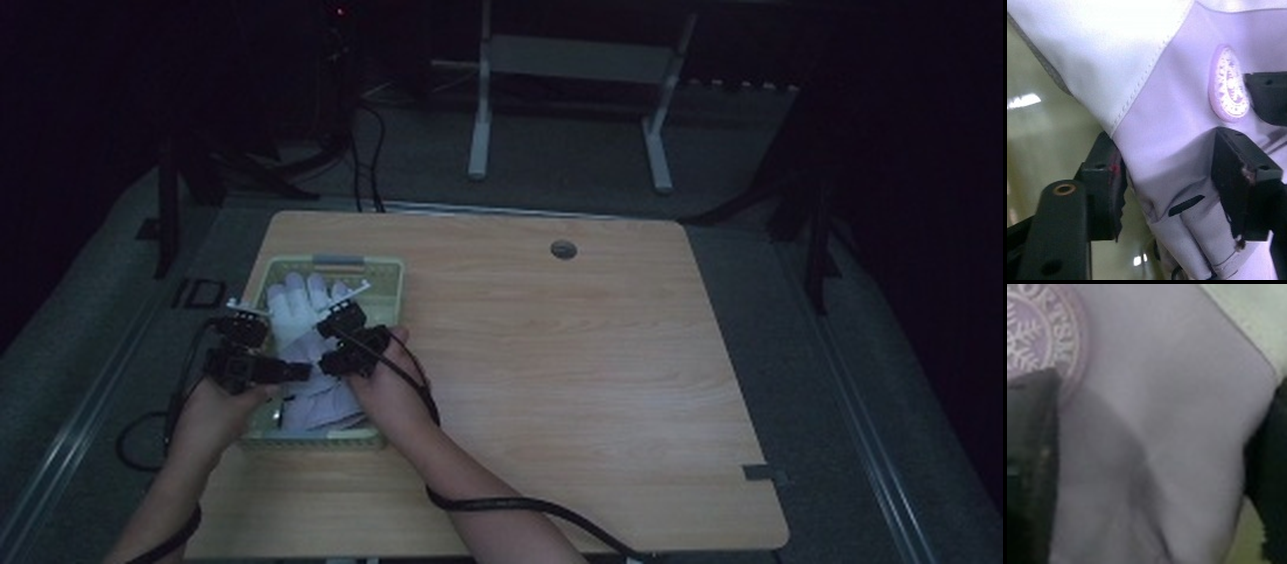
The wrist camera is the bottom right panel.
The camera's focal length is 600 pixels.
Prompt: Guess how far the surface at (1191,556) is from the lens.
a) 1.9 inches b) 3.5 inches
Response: b

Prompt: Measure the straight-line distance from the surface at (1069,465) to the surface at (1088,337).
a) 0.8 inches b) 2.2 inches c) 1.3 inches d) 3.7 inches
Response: a

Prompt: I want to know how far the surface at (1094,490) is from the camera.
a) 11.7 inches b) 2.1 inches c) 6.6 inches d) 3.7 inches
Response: d

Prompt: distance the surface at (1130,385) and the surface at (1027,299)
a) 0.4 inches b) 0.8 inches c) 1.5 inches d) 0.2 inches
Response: b

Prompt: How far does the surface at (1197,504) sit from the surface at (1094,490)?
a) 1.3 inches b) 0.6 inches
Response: b

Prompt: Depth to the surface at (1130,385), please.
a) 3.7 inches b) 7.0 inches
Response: a

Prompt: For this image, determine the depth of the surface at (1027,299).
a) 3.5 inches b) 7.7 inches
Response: a

